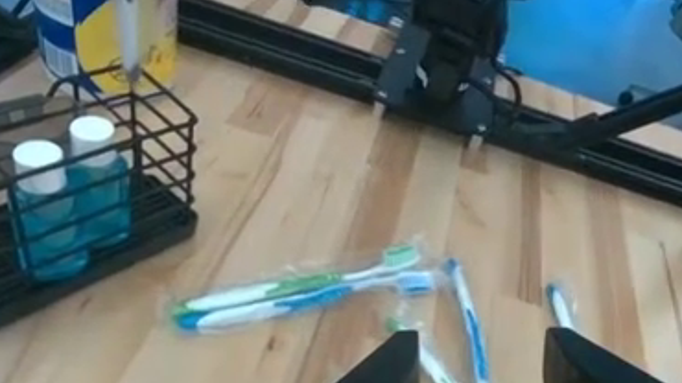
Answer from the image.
<question>Operator question: is the white-capped teal bottle near (50, 245) to the gripper's left in this view?</question>
<answer>yes</answer>
<question>Operator check: the toothbrush near (399, 256) left or right of TCP? Tell me briefly.</question>
<answer>Confirmed: left.</answer>
<question>How far forward must the end effector still travel before its fingertips draw level with the toothbrush near (399, 256)? A rough figure will do. Tell me briefly.</question>
<answer>Close to 34 cm.</answer>
<question>How far is the fingertip position from the white cap near (37, 153)? A rough figure will do. Tell me briefly.</question>
<answer>About 30 cm.</answer>
